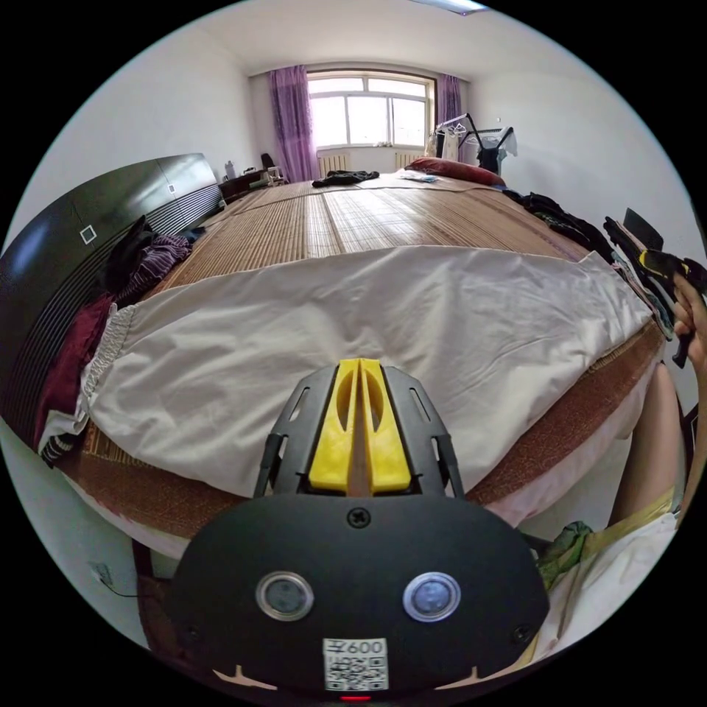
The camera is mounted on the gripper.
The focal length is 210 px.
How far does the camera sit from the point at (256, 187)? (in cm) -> 212.1 centimeters
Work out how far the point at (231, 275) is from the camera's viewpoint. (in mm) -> 369 millimeters
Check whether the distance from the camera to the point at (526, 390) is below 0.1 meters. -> No
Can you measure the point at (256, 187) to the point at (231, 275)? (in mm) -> 3076 millimeters
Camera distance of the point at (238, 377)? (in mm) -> 238 millimeters
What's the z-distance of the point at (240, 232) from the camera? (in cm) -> 77.6 centimeters
